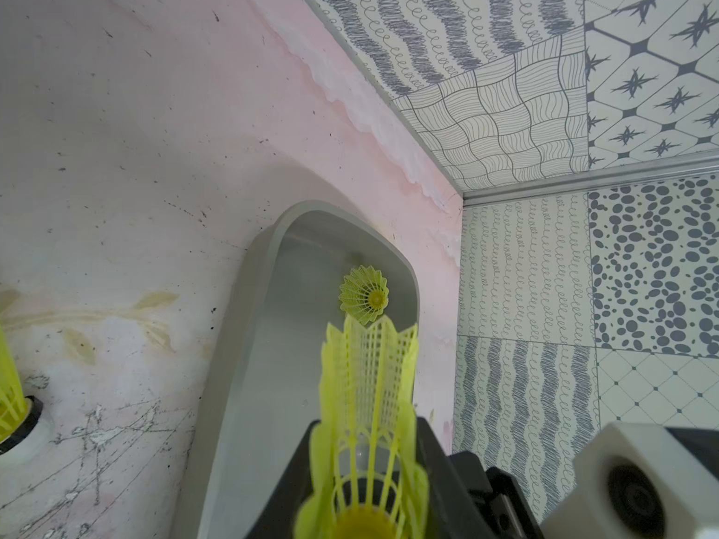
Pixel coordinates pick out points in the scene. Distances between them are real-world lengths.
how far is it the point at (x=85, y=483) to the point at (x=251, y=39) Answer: 34.6 cm.
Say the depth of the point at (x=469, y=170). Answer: 72.6 cm.
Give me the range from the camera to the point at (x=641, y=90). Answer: 45.3 cm.
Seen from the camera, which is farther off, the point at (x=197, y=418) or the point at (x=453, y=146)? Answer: The point at (x=453, y=146).
